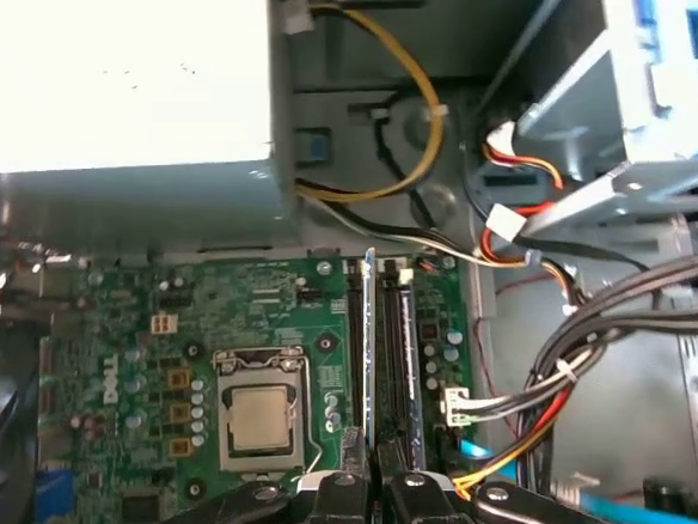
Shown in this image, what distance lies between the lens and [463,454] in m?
0.23

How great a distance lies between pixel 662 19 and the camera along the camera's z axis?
143mm

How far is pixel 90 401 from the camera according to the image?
10.25 inches

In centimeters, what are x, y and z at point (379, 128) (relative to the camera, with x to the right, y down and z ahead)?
(1.9, -8.4, 29.8)

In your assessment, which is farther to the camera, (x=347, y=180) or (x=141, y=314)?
(x=347, y=180)

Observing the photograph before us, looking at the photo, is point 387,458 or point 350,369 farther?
point 350,369

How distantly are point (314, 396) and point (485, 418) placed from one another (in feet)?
0.30

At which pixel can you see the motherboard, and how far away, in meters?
(140,316), 0.267 meters

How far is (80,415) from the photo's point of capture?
25.8cm

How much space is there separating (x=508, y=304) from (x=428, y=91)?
0.460 ft

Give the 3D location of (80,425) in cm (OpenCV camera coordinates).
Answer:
(-14.8, 9.0, 25.6)

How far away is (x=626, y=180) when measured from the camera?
0.501ft

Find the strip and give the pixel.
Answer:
(368, 353)

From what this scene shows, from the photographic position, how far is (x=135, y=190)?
16.1 cm

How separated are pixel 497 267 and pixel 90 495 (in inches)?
10.49

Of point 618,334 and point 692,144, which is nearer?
point 692,144

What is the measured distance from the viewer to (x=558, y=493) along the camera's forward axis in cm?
22.8

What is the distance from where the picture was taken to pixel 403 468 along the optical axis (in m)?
0.12

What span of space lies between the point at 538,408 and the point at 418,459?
6.9 cm
